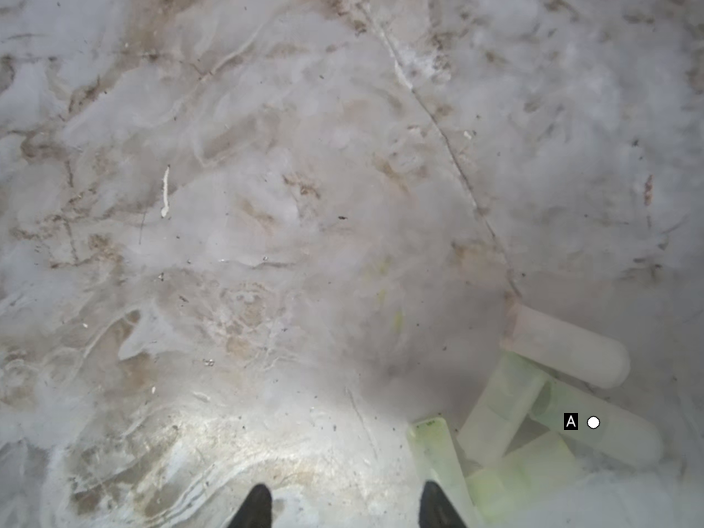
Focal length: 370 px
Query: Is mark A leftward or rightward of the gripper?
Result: right
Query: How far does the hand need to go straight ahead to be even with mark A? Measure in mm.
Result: 28
